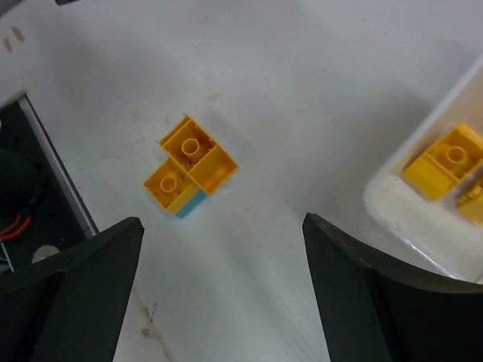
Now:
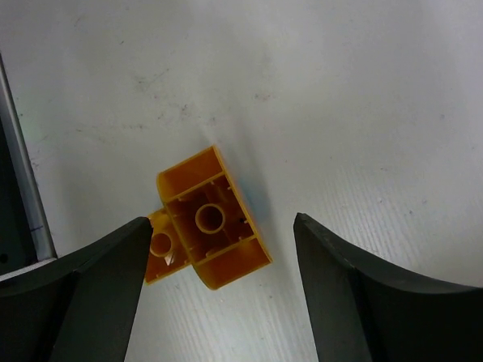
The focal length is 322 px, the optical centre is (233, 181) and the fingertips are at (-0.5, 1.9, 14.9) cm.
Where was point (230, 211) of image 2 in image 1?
[200, 138]
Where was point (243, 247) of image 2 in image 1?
[213, 152]
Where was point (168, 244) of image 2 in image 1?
[173, 181]
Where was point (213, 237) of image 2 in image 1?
[195, 155]
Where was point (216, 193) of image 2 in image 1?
[190, 132]
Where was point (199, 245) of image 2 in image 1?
[188, 163]
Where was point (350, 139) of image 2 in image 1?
[272, 102]
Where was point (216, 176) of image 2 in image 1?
[187, 122]
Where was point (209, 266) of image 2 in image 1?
[196, 169]
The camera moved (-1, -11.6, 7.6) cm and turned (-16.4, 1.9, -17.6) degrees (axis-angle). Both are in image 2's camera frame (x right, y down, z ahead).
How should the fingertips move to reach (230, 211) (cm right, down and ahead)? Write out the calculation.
Match in image 1: (200, 138)
Lens distortion: small
Corrected for the turn = (200, 138) rotated by (16.4, -1.9, 17.6) degrees = (217, 28)
Shift in y = 28 − 211 = -183 px
Pixels from centre = 28 − 181 = -153 px
Depth = (focal length × move down − pixels from centre × move ahead) / shift = (322 × (-11.6) − (-153) × 7.6) / (-183) = (-3735.2 − (-1162.8)) / (-183) = -2572.4 / (-183) = 14.1 cm
Right of the camera = (x − centre x) × depth / focal length = (230 − 233) × 14.1 / 322 = -0.1 cm
Down from the camera = (y − centre y) × depth / focal length = (211 − 181) × 14.1 / 322 = 1.3 cm
Offset = (right, down, depth) − fingertips = (-0.1, 1.3, 14.1) − (-0.5, 1.9, 14.9) = (0.4, -0.6, -0.8) cm
Would the fingertips close on that exact spot? yes
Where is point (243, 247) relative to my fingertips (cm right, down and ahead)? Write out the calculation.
Match in image 1: (213, 152)
Lens distortion: small
Corrected for the turn = (213, 152) rotated by (16.4, -1.9, 17.6) degrees = (226, 48)
Shift in y = 48 − 247 = -199 px
Pixels from centre = 48 − 181 = -133 px
Depth = (focal length × move down − pixels from centre × move ahead) / shift = (322 × (-11.6) − (-133) × 7.6) / (-199) = (-3735.2 − (-1010.8)) / (-199) = -2724.4 / (-199) = 13.7 cm
Right of the camera = (x − centre x) × depth / focal length = (243 − 233) × 13.7 / 322 = 0.4 cm
Down from the camera = (y − centre y) × depth / focal length = (247 − 181) × 13.7 / 322 = 2.8 cm
Offset = (right, down, depth) − fingertips = (0.4, 2.8, 13.7) − (-0.5, 1.9, 14.9) = (0.9, 0.9, -1.2) cm
Would the fingertips close on that exact spot? yes
